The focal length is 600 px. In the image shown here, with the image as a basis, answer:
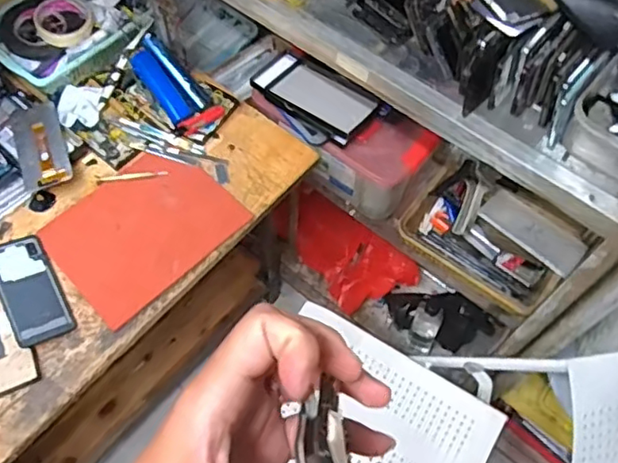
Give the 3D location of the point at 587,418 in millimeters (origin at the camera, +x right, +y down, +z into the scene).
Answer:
(346, 233, 773)

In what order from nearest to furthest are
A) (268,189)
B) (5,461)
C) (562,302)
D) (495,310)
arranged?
(5,461), (562,302), (268,189), (495,310)

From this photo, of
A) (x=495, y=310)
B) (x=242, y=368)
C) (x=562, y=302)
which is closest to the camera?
(x=242, y=368)

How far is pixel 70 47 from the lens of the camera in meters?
0.94

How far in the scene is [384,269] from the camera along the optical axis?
139.1cm

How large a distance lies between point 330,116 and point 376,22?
0.715 feet

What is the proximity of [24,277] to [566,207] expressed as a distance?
0.69 meters

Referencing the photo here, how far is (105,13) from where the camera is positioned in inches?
38.36

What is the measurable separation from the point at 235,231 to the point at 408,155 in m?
0.31

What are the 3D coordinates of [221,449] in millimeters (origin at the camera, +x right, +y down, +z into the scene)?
(-36, 88, 245)

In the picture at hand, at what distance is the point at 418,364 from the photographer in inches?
43.55

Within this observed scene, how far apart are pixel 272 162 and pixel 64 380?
0.42 m

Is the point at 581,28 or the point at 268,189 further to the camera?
the point at 268,189

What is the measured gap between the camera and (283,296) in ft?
5.19

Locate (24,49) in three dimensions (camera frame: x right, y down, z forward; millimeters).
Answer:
(-458, -294, 946)

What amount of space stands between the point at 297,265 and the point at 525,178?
2.683 feet

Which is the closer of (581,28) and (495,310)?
(581,28)

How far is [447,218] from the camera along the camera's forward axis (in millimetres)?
1065

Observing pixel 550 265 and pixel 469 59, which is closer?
pixel 469 59

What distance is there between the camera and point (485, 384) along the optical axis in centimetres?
103.4

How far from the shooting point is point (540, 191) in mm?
686

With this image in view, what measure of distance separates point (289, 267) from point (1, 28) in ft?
2.61

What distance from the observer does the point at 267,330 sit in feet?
0.84
